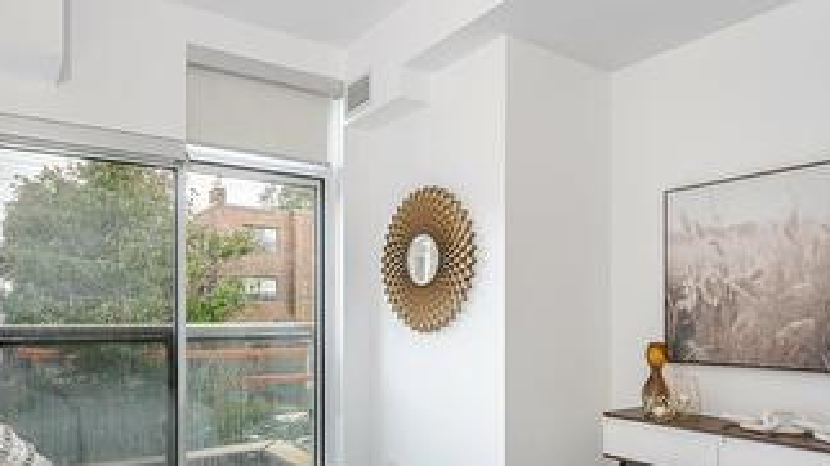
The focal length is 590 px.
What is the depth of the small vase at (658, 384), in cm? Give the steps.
Edges: (651, 341), (660, 418)
Physical size ≈ 33.8 cm
Apparent size = √((660 - 651)² + (418 - 341)²) = 78 px
Distance = focal length · physical size / apparent size = 590 · 33.8 / 78 = 255.7 cm
